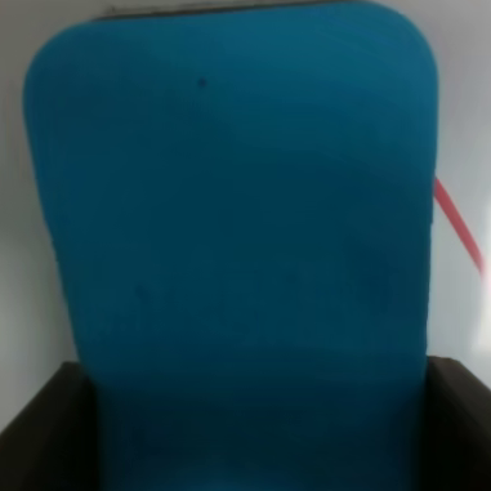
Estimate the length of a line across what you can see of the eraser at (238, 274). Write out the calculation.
Real size ≈ 5.3 cm
Endpoints: (61, 274), (429, 274)
Apparent size = 429 - 61 = 368 px
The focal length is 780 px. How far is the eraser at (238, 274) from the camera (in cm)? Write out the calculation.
Distance = focal length * real size / apparent size = 780 * 5.3 / 368 = 11.2 cm
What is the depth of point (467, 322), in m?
0.173
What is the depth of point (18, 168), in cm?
16.8
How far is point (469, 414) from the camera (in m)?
0.103
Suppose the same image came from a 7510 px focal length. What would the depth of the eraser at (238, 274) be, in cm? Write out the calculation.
Distance = focal length * real size / apparent size = 7510 * 5.3 / 368 = 108.2 cm
